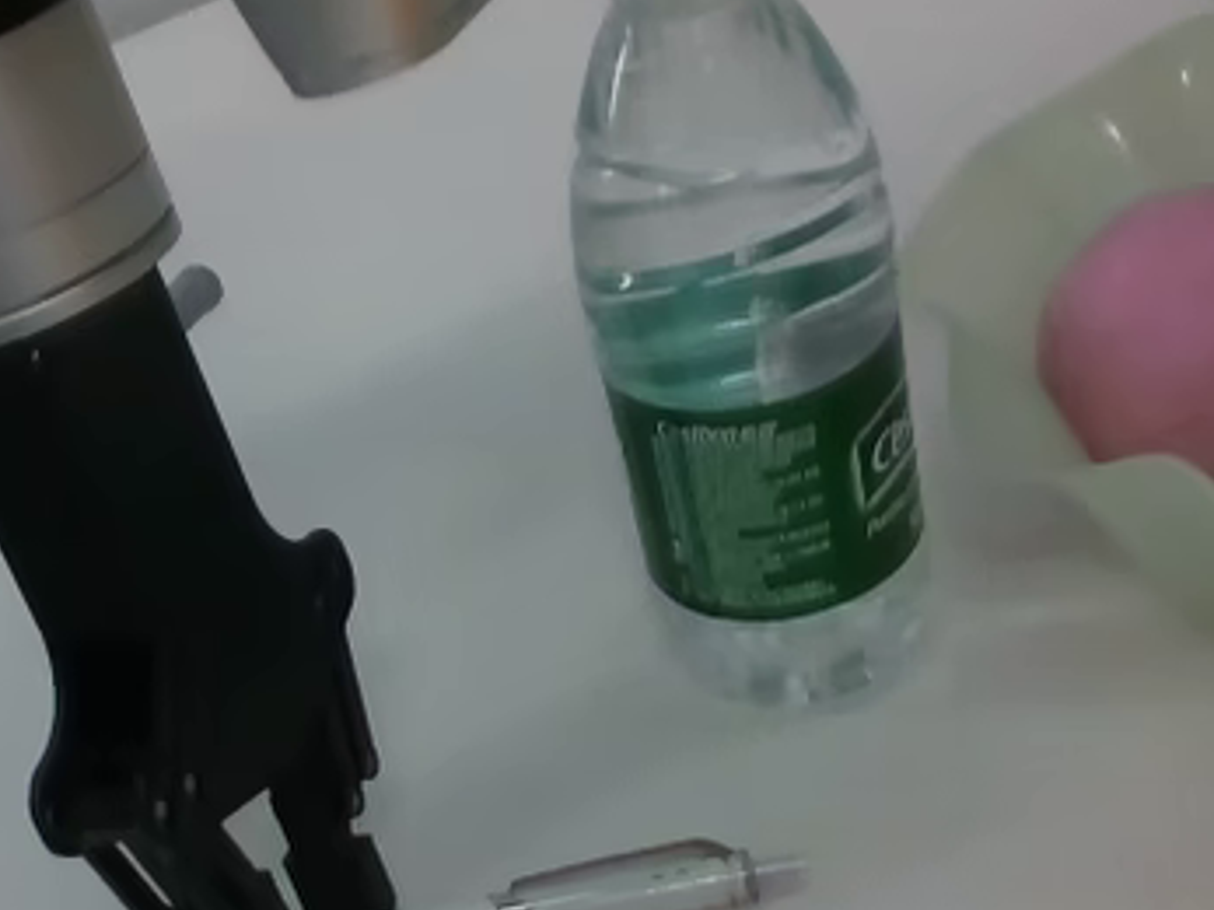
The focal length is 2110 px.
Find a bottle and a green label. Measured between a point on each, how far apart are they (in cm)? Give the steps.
Bottle: at (729, 204), depth: about 38.5 cm
Green label: at (774, 512), depth: about 41.8 cm
Offset across the image: about 5.5 cm
Depth offset = 41.8 - 38.5 = 3.3 cm
Total distance = sqrt(offset across the image^2 + depth offset^2) = sqrt(5.5^2 + 3.3^2) = 6.4 cm
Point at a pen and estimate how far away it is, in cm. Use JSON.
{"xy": [676, 880], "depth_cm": 42.8}
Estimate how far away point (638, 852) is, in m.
0.43
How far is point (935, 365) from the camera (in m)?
0.53
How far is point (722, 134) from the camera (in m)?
0.38
